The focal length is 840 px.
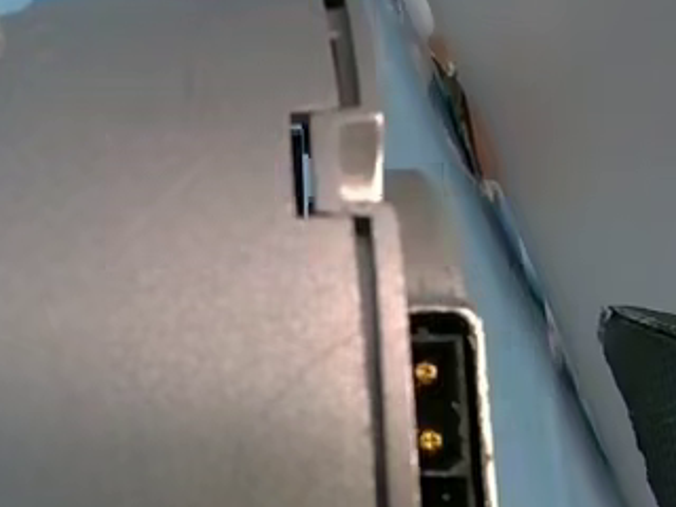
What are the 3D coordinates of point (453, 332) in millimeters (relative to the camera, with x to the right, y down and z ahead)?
(10, 7, 75)

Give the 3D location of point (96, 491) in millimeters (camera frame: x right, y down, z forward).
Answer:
(-17, 17, 56)

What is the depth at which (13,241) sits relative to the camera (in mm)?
61

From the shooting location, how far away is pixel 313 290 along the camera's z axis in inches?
2.44

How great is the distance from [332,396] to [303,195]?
16 mm

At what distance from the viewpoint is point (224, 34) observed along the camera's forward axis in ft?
0.239

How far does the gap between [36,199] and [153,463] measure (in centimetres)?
2.3

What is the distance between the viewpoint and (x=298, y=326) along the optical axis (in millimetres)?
61

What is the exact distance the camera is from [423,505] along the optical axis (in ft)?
0.238

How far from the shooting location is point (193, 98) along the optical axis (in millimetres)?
68

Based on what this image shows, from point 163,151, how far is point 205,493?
0.027 meters

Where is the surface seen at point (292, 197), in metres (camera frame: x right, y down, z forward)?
(-0.003, -0.004, 0.064)

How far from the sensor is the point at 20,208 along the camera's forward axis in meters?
0.063

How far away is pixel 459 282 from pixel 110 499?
0.035m

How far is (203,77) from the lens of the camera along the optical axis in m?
0.069

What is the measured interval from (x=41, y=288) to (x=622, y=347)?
0.074 m

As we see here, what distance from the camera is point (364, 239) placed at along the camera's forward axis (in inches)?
2.55
